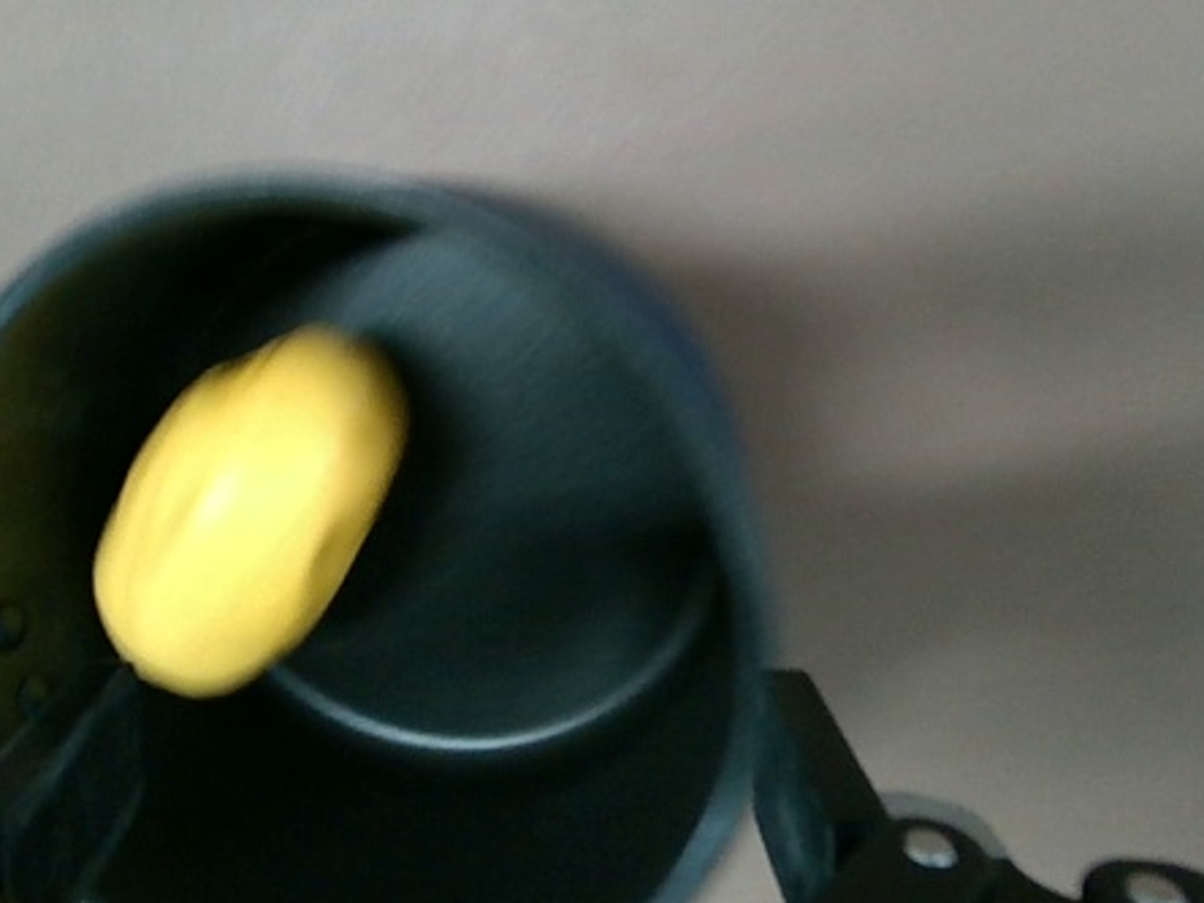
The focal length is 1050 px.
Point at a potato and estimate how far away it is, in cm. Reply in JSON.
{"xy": [250, 508], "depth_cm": 20.5}
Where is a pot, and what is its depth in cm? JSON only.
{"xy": [519, 795], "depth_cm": 23.4}
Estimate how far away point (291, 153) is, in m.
0.27
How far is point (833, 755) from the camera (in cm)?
12.3
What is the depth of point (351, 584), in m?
0.25
